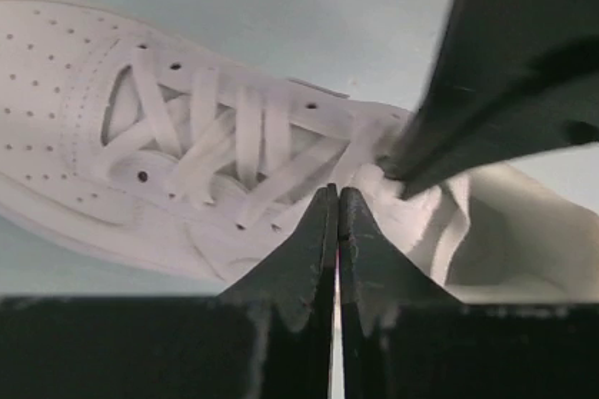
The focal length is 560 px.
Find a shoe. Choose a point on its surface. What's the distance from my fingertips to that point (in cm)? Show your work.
Where the fingertips would meet: at (336, 202), depth ~ 14.9 cm
Shoe: at (133, 146), depth ~ 19.1 cm
Forward = object depth - fingertip depth = 19.1 - 14.9 = 4.2 cm
Right of the fingertips ~ -7.0 cm
Down from the fingertips ~ -1.4 cm
Distance = sqrt(forward**2 + right**2 + down**2) = sqrt(4.2**2 + (-7.0)**2 + (-1.4)**2) = 8.3 cm
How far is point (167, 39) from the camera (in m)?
0.214
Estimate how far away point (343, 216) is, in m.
0.123
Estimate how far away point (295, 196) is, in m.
0.185
